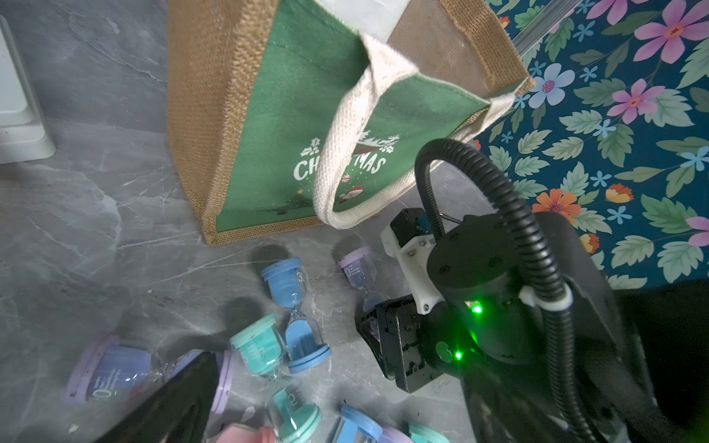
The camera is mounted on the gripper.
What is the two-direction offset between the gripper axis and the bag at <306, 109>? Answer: Left 0.9 inches / up 3.0 inches.
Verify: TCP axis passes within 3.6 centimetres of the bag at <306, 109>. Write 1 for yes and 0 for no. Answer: 0
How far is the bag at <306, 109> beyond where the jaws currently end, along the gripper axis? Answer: 4.1 inches.
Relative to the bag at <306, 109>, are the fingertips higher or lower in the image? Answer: Lower.
